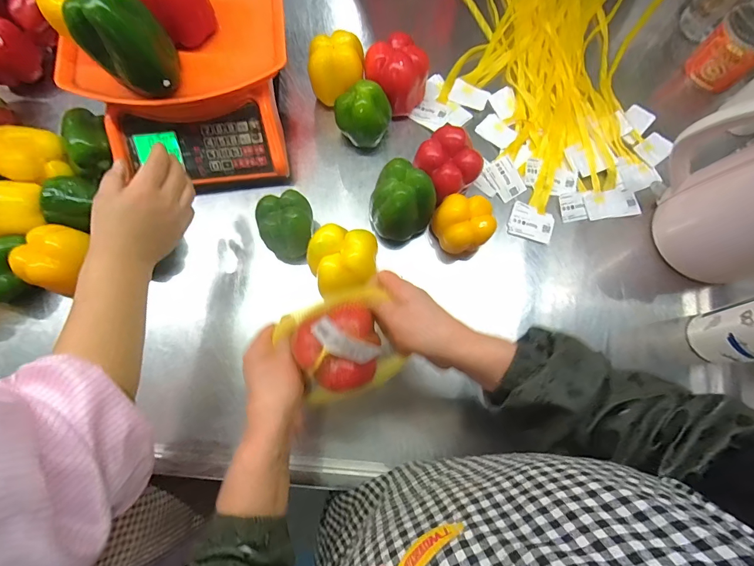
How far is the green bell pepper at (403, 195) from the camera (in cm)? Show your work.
Endpoints: (401, 157), (401, 244)
Physical size ≈ 11.8 cm
Apparent size = 244 - 157 = 87 px
Focal length ≈ 380 px
Distance from the camera = focal length × physical size / apparent size = 380 × 11.8 / 87 = 51.5 cm
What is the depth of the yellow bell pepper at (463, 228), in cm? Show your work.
Endpoints: (430, 224), (497, 224)
Physical size ≈ 9.1 cm
Apparent size = 497 - 430 = 67 px
Distance from the camera = focal length × physical size / apparent size = 380 × 9.1 / 67 = 51.6 cm
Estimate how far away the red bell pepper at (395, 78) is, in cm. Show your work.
Endpoints: (375, 42), (419, 103)
Physical size ≈ 11.5 cm
Apparent size = √((419 - 375)² + (103 - 42)²) = 75 px
Distance from the camera = focal length × physical size / apparent size = 380 × 11.5 / 75 = 58.3 cm
